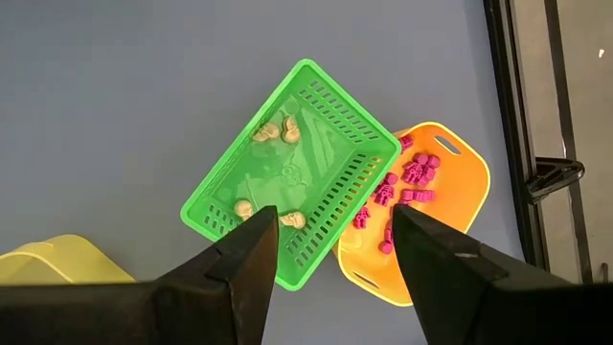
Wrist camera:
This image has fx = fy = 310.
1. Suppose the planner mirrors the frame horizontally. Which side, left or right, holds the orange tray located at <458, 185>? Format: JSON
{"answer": "left"}
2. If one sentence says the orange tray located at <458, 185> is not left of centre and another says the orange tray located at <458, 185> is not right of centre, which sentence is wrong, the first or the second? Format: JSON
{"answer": "the second"}
